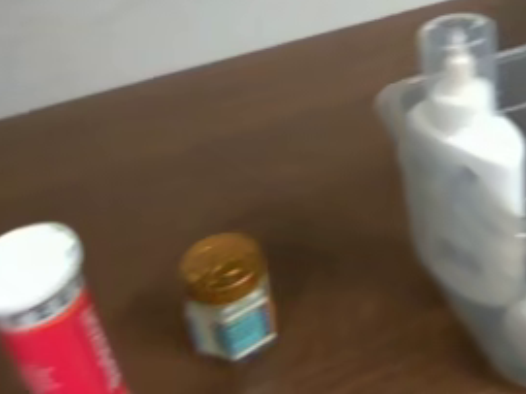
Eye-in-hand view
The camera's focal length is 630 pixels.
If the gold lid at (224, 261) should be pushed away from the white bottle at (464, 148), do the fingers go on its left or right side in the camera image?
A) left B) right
B) right

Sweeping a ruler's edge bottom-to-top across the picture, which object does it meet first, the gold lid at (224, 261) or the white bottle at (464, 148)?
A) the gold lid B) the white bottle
A) the gold lid

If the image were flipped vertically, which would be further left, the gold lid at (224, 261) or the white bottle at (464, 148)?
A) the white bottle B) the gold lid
B) the gold lid

